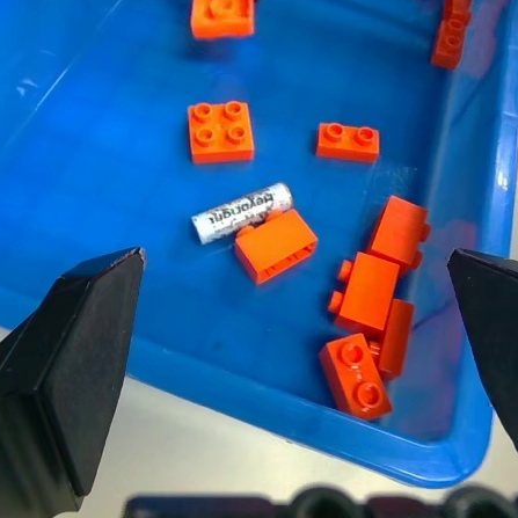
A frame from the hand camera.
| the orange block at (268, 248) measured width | 1 in. |
